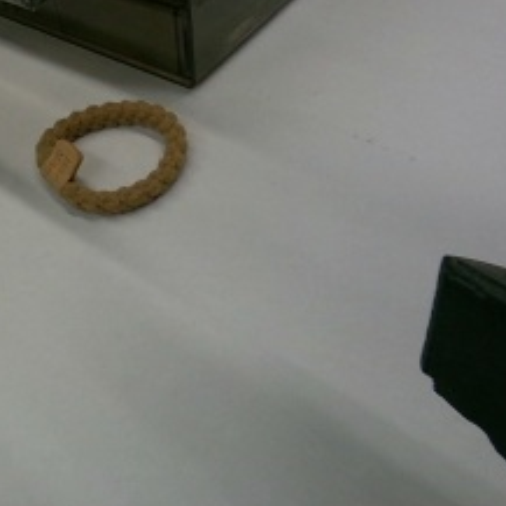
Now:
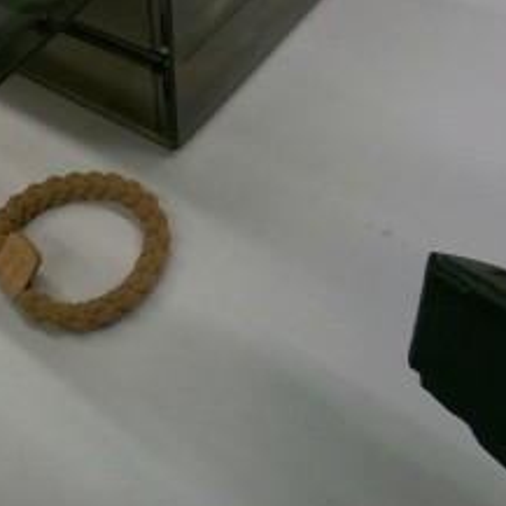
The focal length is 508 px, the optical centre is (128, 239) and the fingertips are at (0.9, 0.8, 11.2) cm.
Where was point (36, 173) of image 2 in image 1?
[77, 106]
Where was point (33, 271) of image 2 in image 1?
[75, 168]
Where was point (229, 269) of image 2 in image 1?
[236, 169]
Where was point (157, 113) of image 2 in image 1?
[178, 54]
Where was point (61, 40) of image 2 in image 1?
[98, 0]
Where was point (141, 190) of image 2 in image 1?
[164, 111]
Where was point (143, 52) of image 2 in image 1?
out of view
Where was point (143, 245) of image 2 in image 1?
[165, 150]
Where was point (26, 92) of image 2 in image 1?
[67, 51]
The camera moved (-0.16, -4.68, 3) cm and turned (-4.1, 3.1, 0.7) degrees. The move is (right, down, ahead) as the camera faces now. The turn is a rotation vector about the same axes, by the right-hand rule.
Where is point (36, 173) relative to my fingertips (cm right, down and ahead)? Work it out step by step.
Same point in image 1: (77, 106)
Lens distortion: small
With the camera's turn undone = (77, 106) rotated by (4.1, -3.1, -0.7) degrees = (46, 66)
Disparity in y = 66 - 173 = -107 px
Pixels from centre = 66 - 239 = -173 px
Depth = (focal length * move down - pixels from centre * move ahead) / disparity = (508 * (-4.68) - (-173) * 3) / (-107) = (-2377.44 - (-519)) / (-107) = -1858.44 / (-107) = 17.4 cm
Right of the camera = (x - centre x) * depth / focal length = (36 - 128) * 17.4 / 508 = -3.2 cm
Down from the camera = (y - centre y) * depth / focal length = (173 - 239) * 17.4 / 508 = -2.3 cm
From the fingertips = (right, down, depth) - fingertips = (-3.2, -2.3, 17.4) - (0.9, 0.8, 11.2) = (-4.1, -3.1, 6.2) cm
Between the fingers? no
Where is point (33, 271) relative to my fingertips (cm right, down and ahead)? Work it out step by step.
Same point in image 1: (75, 168)
Lens distortion: small
With the camera's turn undone = (75, 168) rotated by (4.1, -3.1, -0.7) degrees = (45, 131)
Disparity in y = 131 - 271 = -140 px
Pixels from centre = 131 - 239 = -108 px
Depth = (focal length * move down - pixels from centre * move ahead) / disparity = (508 * (-4.68) - (-108) * 3) / (-140) = (-2377.44 - (-324)) / (-140) = -2053.44 / (-140) = 14.7 cm
Right of the camera = (x - centre x) * depth / focal length = (33 - 128) * 14.7 / 508 = -2.7 cm
Down from the camera = (y - centre y) * depth / focal length = (271 - 239) * 14.7 / 508 = 0.9 cm
From the fingertips = (right, down, depth) - fingertips = (-2.7, 0.9, 14.7) - (0.9, 0.8, 11.2) = (-3.6, 0.1, 3.5) cm
Between the fingers? no
